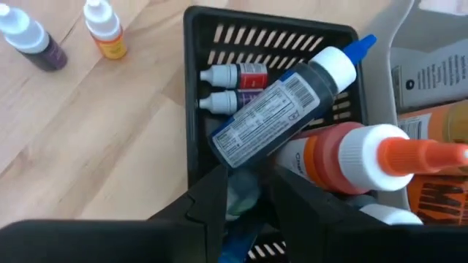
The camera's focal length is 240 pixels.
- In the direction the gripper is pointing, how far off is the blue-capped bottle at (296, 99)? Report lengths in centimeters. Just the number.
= 3.6
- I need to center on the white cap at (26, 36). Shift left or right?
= left
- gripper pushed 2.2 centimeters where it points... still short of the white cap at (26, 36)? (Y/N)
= Y
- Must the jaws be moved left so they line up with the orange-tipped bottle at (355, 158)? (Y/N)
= N
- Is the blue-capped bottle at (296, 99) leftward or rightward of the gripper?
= right
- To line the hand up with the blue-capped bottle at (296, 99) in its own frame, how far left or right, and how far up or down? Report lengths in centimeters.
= right: 2.6, up: 2.7
